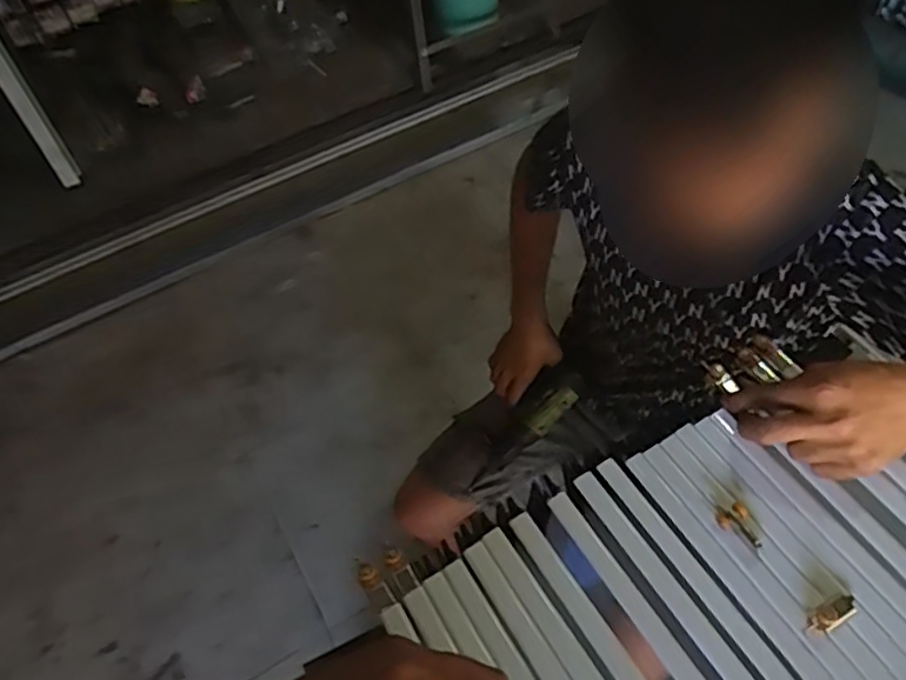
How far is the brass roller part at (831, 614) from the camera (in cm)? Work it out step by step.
Opposite edges: (807, 629), (855, 599)
Actual size: about 3.8 cm
Size in pixels = sqrt((855 - 807)^2 + (629 - 599)^2) = 57 px
Focal length: about 710 px
Distance = focal length * actual size / size in pixels = 710 * 3.8 / 57 = 47.3 cm
